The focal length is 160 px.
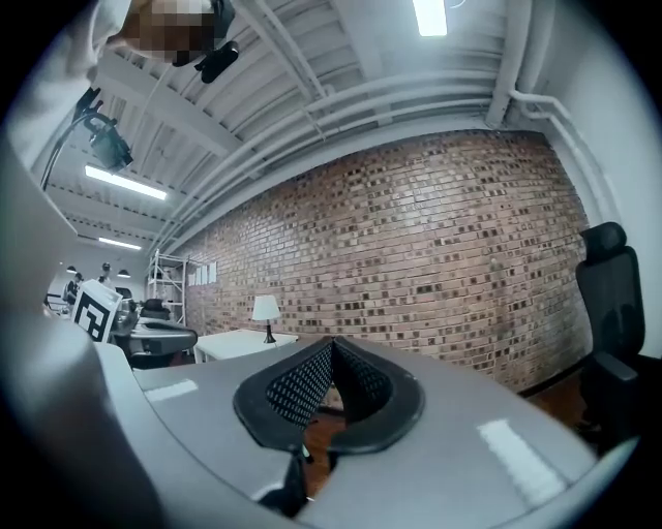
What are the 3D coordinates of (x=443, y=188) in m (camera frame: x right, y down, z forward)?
(0.842, -0.552, 0.992)

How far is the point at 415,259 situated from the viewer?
1.009 metres

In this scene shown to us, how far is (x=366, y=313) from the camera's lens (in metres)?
1.075

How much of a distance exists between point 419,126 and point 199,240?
362.3 centimetres

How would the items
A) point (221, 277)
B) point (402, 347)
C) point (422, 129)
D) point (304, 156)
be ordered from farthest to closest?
point (221, 277)
point (304, 156)
point (422, 129)
point (402, 347)

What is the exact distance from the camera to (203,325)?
6.199ft

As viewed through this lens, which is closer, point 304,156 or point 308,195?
point 308,195

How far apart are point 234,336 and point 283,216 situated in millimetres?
1271

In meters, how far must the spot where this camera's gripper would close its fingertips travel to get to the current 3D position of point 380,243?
1.089

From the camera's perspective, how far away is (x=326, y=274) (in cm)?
124.5

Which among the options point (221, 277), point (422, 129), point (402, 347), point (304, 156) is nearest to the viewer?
point (402, 347)

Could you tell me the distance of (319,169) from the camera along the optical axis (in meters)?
1.471

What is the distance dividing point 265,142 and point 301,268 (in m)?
1.596

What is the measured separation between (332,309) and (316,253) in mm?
481

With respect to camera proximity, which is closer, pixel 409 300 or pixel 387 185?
pixel 409 300

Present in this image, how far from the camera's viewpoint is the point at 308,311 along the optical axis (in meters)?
1.252

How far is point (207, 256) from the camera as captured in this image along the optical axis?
207.3 centimetres

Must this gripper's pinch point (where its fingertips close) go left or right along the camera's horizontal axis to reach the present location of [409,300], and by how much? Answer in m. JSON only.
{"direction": "right", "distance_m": 0.520}

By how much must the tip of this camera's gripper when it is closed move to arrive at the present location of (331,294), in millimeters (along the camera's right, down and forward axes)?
(-9, 218, 1095)

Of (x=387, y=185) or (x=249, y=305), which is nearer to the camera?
(x=387, y=185)

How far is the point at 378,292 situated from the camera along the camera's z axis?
1071 mm

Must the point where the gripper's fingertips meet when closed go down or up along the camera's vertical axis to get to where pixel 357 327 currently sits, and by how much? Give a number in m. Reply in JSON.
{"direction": "down", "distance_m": 0.436}

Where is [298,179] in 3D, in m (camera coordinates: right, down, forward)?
(-0.380, -0.880, 1.558)

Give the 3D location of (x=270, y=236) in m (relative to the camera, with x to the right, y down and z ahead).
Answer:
(-0.661, -0.255, 1.560)

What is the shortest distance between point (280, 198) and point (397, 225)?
4.077 feet

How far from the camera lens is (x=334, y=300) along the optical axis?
3.885ft

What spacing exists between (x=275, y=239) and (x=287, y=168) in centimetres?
87.6
